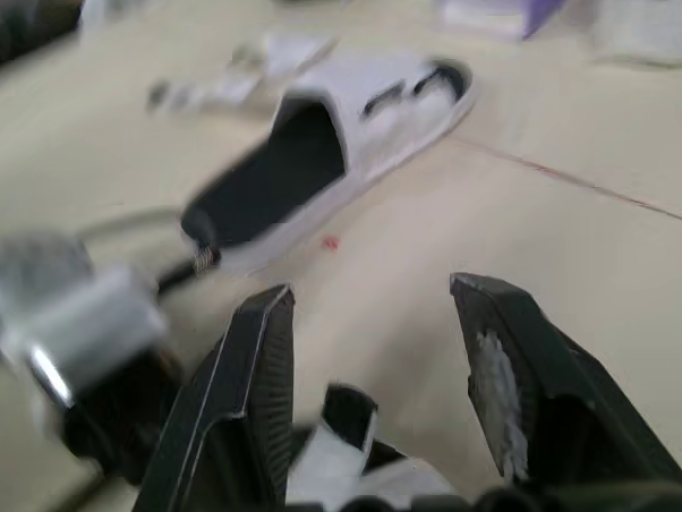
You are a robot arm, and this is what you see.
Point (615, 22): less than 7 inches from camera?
No.
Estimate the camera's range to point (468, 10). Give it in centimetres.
45.5 centimetres.
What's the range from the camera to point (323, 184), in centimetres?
31.2 centimetres.
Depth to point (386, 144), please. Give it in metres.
0.321 metres.
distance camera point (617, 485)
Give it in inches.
2.4 inches.
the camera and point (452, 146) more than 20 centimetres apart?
Yes.
